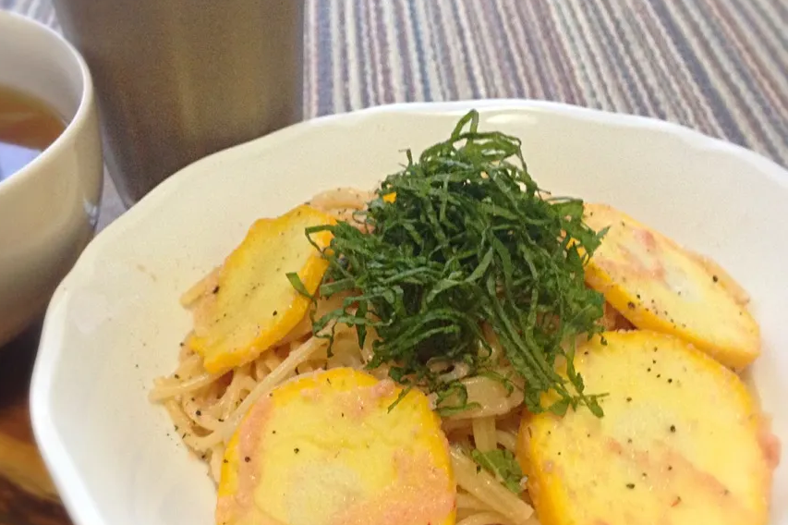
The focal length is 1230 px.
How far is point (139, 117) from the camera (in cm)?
38.1
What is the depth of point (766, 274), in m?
0.351
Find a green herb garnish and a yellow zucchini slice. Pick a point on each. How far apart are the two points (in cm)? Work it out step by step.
Green herb garnish: at (468, 274), depth ≈ 31.5 cm
Yellow zucchini slice: at (341, 492), depth ≈ 29.9 cm
Difference in the image plane ≈ 6.2 cm
Depth difference = 31.5 - 29.9 = 1.6 cm
Distance = √(difference in the image plane² + depth difference²) = √(6.2² + 1.6²) = 6.4 cm
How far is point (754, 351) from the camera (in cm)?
33.2
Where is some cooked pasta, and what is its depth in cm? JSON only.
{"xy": [506, 419], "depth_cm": 32.7}
